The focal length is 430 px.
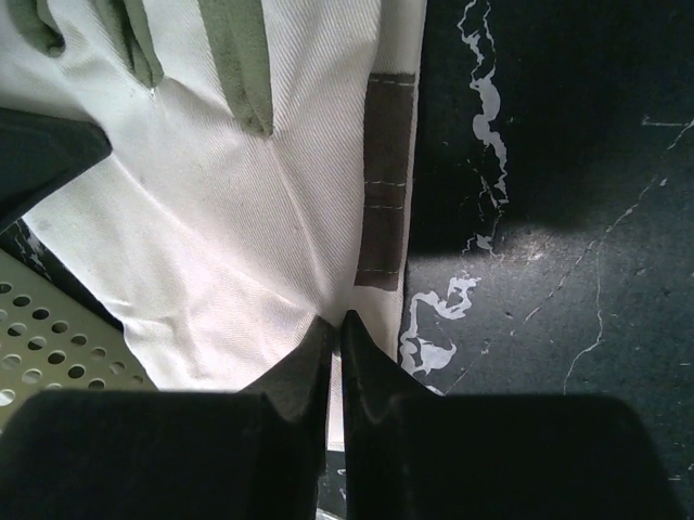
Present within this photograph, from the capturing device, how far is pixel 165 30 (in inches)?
4.35

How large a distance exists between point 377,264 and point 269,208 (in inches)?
1.86

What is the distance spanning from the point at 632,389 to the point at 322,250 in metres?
0.12

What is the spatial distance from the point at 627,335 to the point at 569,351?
0.02 m

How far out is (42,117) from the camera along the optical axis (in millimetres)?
131

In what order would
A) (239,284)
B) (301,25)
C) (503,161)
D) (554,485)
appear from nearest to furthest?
(554,485)
(301,25)
(503,161)
(239,284)

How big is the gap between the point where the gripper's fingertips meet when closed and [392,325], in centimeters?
3.2

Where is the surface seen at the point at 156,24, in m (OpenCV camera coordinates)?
(-0.050, -0.063, 0.111)

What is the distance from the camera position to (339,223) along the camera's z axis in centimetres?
12.0

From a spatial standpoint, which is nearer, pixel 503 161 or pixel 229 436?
pixel 229 436

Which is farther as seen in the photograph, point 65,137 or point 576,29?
point 65,137

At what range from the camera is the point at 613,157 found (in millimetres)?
109

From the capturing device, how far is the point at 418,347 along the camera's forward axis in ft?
0.58

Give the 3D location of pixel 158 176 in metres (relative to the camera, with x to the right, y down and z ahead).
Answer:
(-0.062, -0.029, 0.138)

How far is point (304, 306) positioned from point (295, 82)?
6.6 cm

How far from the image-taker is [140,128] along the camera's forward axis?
13.2 cm

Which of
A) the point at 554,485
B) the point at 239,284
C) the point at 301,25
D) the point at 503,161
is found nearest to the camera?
the point at 554,485

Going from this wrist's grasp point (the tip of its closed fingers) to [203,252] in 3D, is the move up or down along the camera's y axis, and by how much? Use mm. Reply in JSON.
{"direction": "up", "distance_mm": 24}

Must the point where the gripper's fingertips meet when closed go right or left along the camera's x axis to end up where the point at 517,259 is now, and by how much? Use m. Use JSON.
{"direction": "right", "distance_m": 0.057}

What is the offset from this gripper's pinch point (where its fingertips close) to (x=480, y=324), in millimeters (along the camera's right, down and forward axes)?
(52, 3, 8)

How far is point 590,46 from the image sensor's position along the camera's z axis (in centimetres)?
9.8

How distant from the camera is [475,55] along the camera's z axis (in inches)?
4.27

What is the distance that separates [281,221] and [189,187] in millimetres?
35

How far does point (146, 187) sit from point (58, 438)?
0.425 feet

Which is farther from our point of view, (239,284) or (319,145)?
(239,284)

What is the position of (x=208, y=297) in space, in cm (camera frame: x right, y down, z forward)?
(-5.4, 1.3, 16.4)

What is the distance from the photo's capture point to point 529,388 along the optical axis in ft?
0.54
